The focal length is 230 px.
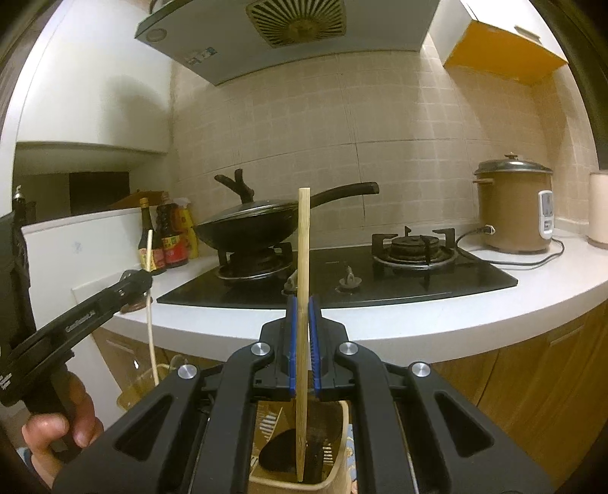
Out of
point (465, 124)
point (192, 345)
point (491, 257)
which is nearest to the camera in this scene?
point (192, 345)

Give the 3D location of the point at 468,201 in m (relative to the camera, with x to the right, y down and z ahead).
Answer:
(0.623, -0.173, 0.709)

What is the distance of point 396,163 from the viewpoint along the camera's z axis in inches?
29.49

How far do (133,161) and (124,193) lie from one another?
229 millimetres

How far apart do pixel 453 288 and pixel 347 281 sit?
7.40 inches

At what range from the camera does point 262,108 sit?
2.639 ft

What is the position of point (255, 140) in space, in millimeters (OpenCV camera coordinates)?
(-188, -420, 838)

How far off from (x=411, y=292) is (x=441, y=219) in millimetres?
547

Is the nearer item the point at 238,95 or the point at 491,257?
the point at 491,257

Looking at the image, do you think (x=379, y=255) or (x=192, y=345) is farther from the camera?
(x=379, y=255)

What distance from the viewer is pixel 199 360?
1.104 feet

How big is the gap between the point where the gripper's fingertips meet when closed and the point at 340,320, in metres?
0.201

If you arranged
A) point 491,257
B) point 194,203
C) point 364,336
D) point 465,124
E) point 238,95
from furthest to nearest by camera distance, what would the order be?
point 194,203 → point 238,95 → point 465,124 → point 491,257 → point 364,336

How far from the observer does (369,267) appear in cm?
51.0

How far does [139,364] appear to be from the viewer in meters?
0.407

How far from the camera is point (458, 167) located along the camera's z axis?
2.277ft

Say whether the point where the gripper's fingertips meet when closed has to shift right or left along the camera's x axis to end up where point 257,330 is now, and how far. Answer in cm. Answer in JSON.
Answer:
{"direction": "left", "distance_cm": 6.6}

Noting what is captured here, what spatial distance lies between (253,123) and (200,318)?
769 millimetres

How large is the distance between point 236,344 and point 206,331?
0.186 feet

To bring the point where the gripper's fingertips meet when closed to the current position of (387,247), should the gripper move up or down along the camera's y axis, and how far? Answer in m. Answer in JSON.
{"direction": "up", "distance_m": 0.036}

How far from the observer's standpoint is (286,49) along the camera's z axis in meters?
0.665

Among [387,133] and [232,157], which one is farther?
[232,157]

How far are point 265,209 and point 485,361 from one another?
20.02 inches

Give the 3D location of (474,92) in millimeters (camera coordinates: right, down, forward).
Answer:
(698, -629, 596)

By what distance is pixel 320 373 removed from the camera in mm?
73

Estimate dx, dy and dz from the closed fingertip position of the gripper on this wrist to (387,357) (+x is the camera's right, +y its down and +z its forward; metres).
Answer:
(0.104, 0.102, 0.127)

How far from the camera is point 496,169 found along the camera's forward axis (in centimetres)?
42.0
